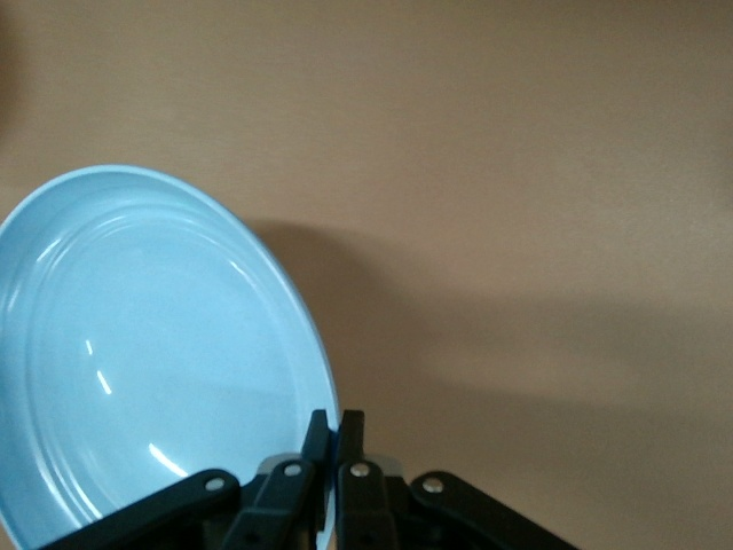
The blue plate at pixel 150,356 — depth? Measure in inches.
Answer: 7.2 inches
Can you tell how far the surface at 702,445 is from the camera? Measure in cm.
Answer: 25.6 centimetres
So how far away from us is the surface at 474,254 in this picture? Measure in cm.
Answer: 25.5 centimetres
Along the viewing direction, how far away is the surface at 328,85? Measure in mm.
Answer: 253 millimetres
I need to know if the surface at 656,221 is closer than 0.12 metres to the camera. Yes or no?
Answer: no
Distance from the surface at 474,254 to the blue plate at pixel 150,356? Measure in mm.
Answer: 174 millimetres
